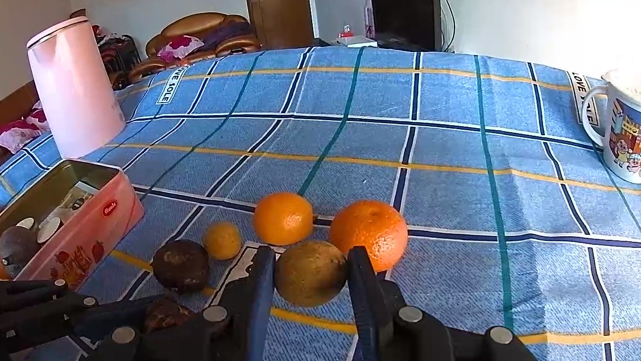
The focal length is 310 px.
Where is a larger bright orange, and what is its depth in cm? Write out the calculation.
Position in the image: (373, 225)
Edge pixels: (337, 213), (404, 250)
Size in the image = √((404 - 337)² + (250 - 213)²) = 77 px
Physical size ≈ 4.5 cm
Distance = focal length × physical size / size in the image = 310 × 4.5 / 77 = 18.1 cm
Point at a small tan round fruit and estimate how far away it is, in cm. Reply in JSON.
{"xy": [311, 270], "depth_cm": 10.8}
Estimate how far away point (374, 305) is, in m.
0.08
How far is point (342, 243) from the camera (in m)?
0.17
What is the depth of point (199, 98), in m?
0.44
